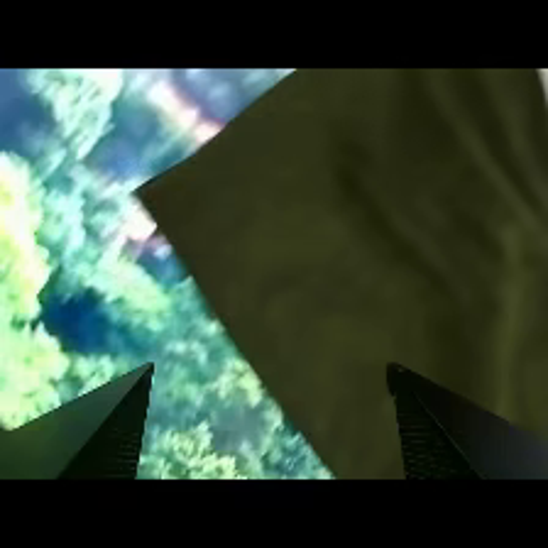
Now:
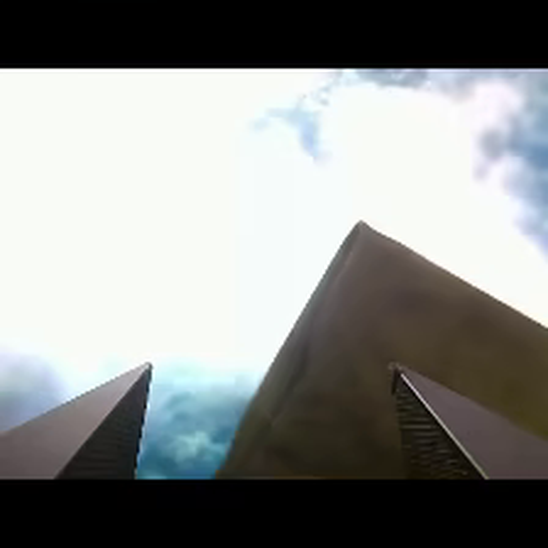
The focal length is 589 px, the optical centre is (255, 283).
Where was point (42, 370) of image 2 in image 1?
out of view
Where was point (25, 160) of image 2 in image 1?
out of view
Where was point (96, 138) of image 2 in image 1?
out of view
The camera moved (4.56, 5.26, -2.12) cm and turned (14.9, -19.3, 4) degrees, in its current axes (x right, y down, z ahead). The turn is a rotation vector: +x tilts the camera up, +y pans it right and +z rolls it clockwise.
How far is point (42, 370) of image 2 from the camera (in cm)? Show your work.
In image 1: out of view, so can't triangulate
Depth ≈ 24.8 cm
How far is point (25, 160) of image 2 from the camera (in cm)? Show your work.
In image 1: out of view, so can't triangulate
Depth ≈ 26.1 cm
